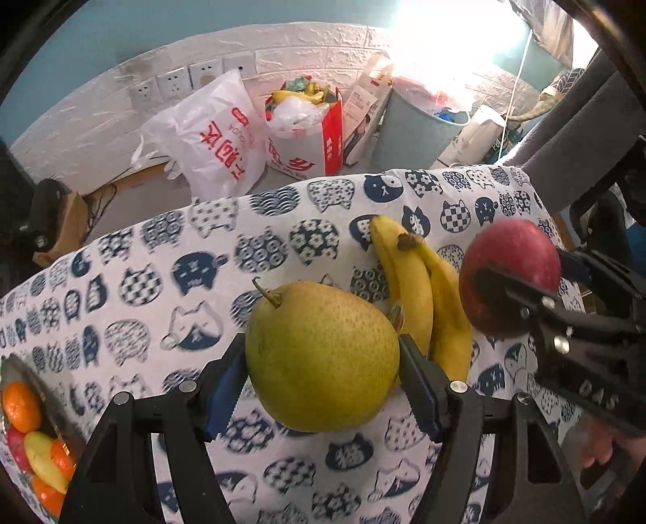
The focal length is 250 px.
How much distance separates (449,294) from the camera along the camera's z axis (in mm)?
179

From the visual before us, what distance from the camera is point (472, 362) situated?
199 millimetres

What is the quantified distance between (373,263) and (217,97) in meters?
0.53

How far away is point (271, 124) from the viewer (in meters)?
0.44

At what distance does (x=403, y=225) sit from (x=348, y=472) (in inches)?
8.81

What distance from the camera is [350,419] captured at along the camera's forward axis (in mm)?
85

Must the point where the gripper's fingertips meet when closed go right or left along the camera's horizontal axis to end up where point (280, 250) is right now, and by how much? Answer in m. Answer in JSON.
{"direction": "left", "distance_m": 0.033}

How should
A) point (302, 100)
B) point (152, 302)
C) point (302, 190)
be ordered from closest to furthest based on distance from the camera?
1. point (152, 302)
2. point (302, 190)
3. point (302, 100)

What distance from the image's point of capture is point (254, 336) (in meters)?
0.09

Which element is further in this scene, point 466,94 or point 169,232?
point 466,94

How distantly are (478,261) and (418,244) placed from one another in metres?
0.06

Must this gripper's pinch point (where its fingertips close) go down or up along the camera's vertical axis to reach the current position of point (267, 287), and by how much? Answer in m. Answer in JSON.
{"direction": "up", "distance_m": 0.023}

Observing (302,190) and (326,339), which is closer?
(326,339)

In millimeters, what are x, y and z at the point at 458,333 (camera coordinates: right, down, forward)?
(112, 50, 175)

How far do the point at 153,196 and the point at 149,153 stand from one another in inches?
8.68

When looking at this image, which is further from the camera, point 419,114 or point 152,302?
point 419,114

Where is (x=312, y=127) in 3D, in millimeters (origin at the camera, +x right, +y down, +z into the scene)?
(-18, -295, 441)

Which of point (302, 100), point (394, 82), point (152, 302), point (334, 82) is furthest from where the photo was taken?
point (334, 82)

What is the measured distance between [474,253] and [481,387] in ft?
0.52

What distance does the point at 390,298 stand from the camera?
0.20 metres

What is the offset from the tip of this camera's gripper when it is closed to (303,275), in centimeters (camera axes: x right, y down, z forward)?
(-1.4, -3.2, 6.8)

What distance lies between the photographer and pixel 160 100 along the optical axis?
42.6 centimetres

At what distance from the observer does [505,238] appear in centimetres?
10.6

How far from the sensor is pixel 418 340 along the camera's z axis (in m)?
0.17

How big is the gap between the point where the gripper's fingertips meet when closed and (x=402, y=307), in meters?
0.08

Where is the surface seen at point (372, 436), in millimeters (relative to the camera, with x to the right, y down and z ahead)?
(42, 134, 167)

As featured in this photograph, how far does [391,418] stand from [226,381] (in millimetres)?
155
